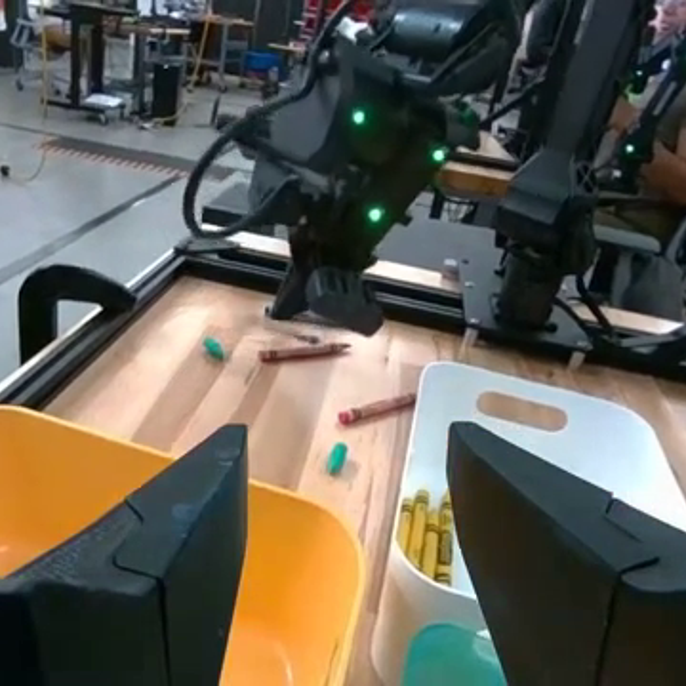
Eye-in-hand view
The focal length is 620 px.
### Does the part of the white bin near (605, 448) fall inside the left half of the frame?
No.

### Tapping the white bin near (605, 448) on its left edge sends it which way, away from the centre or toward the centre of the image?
Away from the centre.

